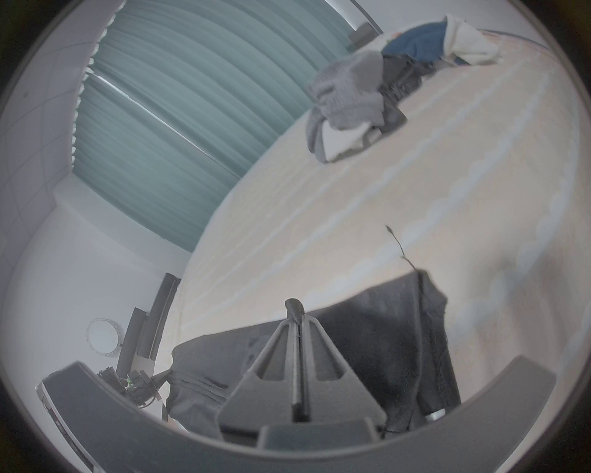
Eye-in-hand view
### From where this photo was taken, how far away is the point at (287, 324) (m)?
0.082

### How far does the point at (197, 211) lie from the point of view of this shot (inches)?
70.6

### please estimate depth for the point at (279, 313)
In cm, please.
18.0

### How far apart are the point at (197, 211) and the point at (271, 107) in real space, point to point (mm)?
1448

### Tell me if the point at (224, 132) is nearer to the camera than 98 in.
yes

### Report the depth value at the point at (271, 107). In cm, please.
110.7

